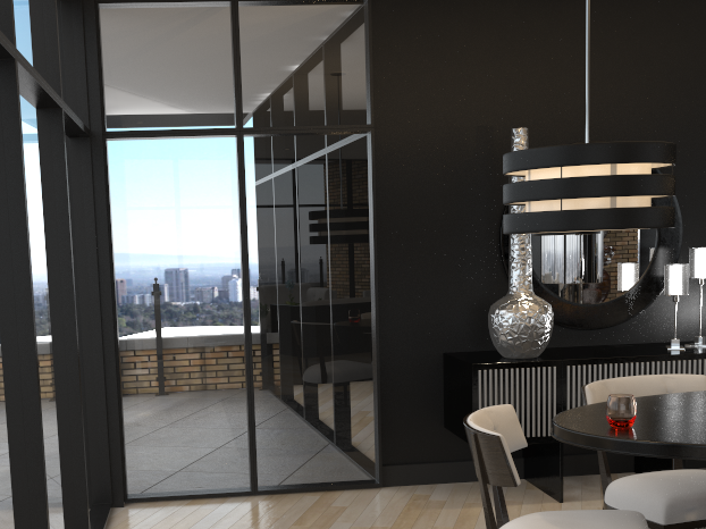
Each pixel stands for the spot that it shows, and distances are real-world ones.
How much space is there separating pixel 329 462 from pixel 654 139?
2618 millimetres

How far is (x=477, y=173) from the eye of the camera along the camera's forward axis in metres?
5.83

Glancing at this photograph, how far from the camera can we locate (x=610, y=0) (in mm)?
5943

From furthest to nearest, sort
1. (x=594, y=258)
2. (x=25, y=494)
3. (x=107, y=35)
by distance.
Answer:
(x=594, y=258) → (x=107, y=35) → (x=25, y=494)

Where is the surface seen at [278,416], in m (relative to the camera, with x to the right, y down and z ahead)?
(-0.42, 0.86, 5.65)

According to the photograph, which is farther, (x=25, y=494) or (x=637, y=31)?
(x=637, y=31)

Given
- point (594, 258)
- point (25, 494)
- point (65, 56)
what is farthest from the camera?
point (594, 258)

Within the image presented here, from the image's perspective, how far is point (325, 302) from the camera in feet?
18.7

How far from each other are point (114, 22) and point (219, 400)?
212 centimetres

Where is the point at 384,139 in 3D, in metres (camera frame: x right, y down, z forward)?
(0.17, -0.69, 5.74)

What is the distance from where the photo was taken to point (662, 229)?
599 cm

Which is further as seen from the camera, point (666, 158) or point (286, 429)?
point (286, 429)

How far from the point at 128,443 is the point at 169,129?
5.72 feet

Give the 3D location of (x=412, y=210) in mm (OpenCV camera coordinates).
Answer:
(331, -297, 5772)

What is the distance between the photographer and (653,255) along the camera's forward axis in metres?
5.99

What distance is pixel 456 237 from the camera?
582 cm

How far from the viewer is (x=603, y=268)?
5946mm

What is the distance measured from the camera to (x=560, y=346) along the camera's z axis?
5930 millimetres

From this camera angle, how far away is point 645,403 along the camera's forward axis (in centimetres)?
383

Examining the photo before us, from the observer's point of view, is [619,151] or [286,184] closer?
[619,151]

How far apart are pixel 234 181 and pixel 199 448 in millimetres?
1514

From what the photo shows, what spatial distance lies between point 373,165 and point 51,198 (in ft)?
6.81

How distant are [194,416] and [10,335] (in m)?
2.61
